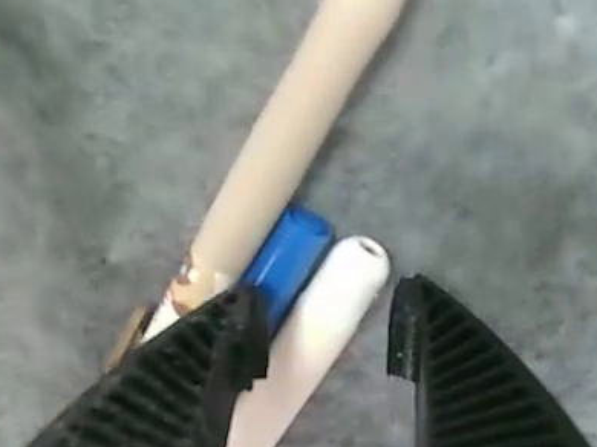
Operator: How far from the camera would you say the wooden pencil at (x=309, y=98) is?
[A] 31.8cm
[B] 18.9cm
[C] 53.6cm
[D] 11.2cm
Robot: [D]
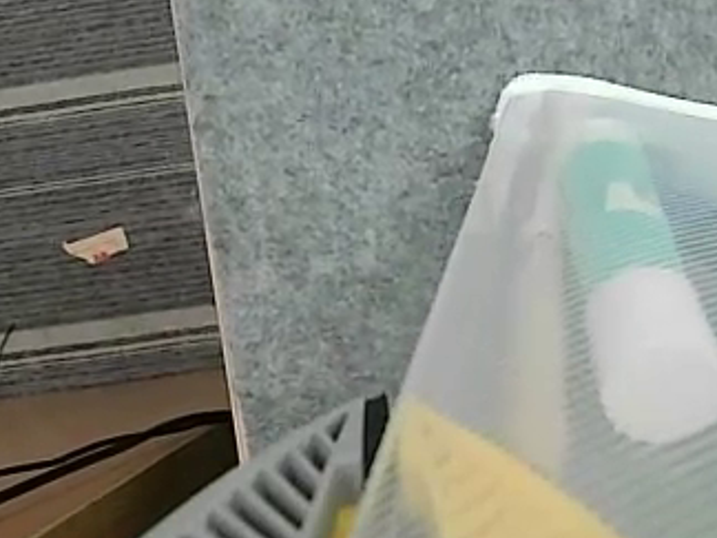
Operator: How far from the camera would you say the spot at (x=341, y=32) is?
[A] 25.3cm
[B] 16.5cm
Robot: [A]
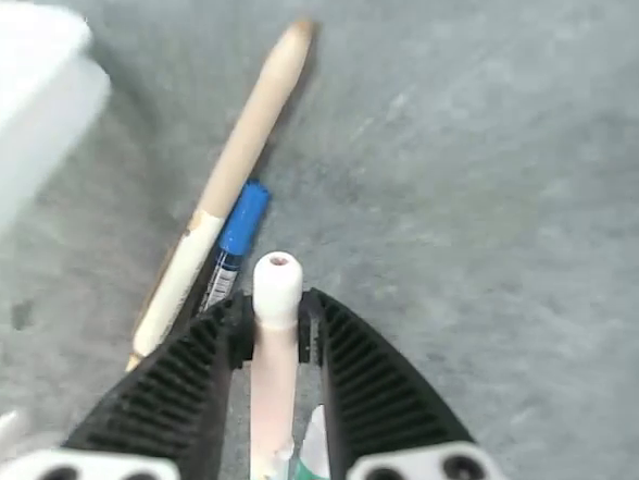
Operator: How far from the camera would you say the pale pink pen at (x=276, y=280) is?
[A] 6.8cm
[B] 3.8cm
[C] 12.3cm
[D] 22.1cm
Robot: [C]
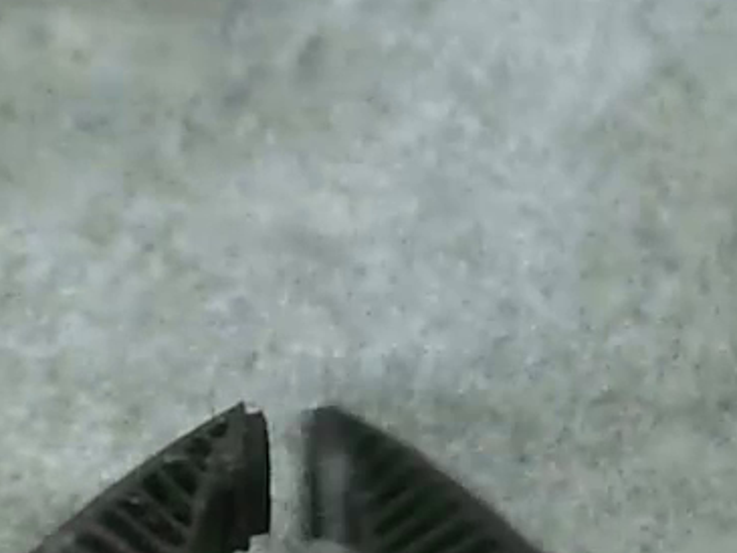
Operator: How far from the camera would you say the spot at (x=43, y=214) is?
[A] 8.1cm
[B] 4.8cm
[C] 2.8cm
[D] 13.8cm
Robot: [D]
